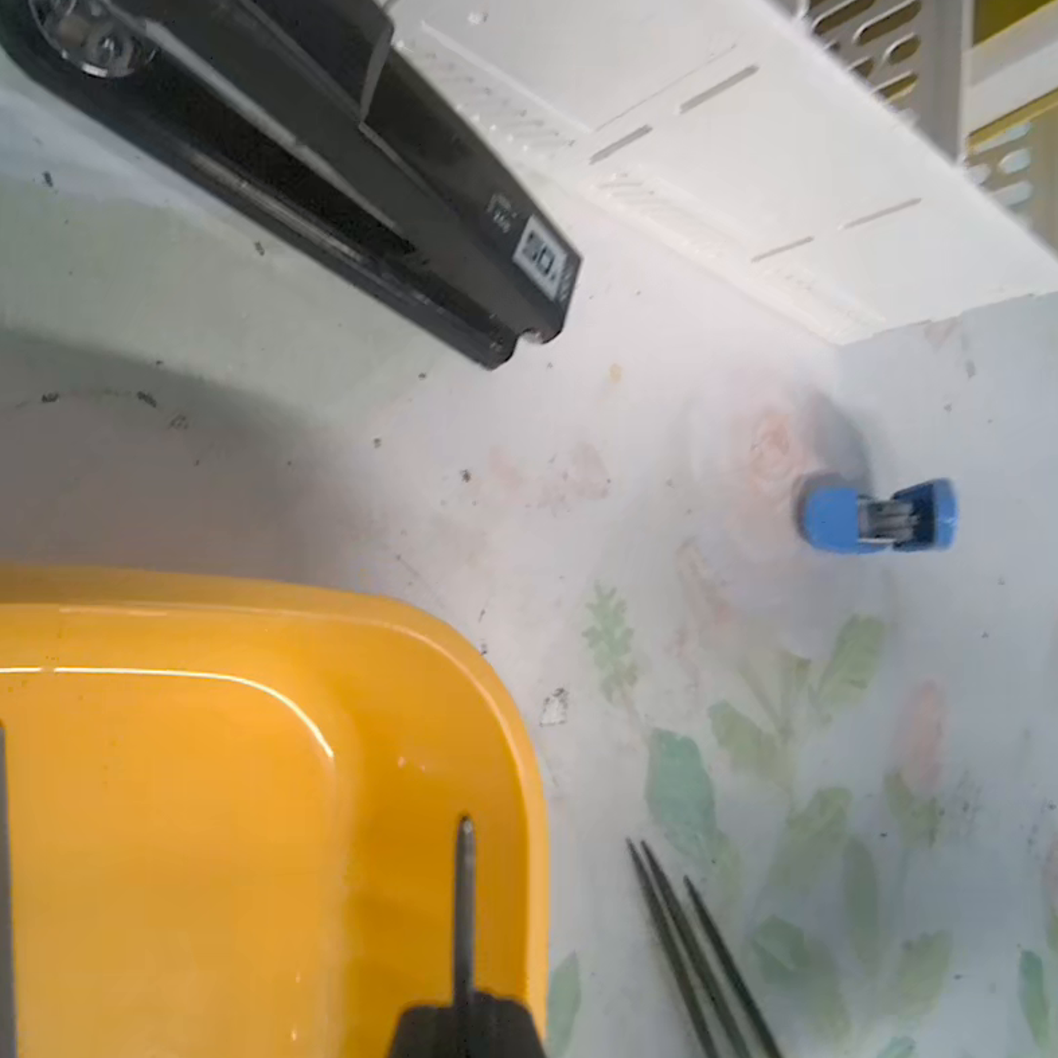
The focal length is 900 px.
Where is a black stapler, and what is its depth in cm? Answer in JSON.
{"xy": [180, 11], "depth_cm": 17.3}
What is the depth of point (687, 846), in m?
0.314
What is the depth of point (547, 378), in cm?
28.8
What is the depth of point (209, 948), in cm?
21.1
